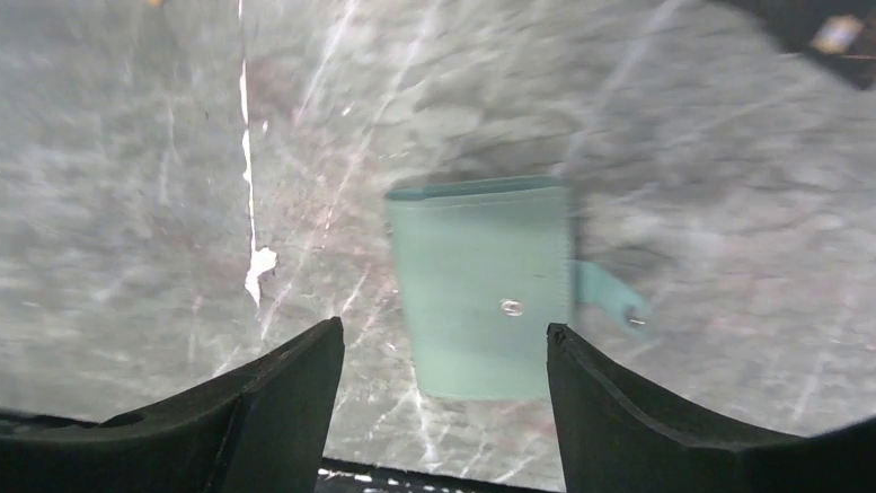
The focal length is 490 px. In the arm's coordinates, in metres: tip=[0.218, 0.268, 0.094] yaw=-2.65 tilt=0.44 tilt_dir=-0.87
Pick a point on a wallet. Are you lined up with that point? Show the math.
Wallet: at (493, 276)
Spot straight below the gripper: (463, 249)
Error right in the image: about 0.013 m
Error up in the image: about -0.012 m
Image right, in the arm's axes = (cos(yaw), sin(yaw)) = (cos(-2.65), sin(-2.65)) = (-0.882, -0.472)
Image up, in the arm's axes = (-sin(yaw), cos(yaw)) = (0.472, -0.882)
Move = error right * image right + error up * image up = 0.013 * (-0.882, -0.472) + (-0.012) * (0.472, -0.882) = (-0.017, 0.004) m
Target = tip + move = (0.218, 0.268) + (-0.017, 0.004) = (0.201, 0.272) m
Length of the move = sqrt((-0.017)^2 + 0.004^2) = 0.017 m
Lined up (within 0.02 m)? 0.017 < 0.02, so yes
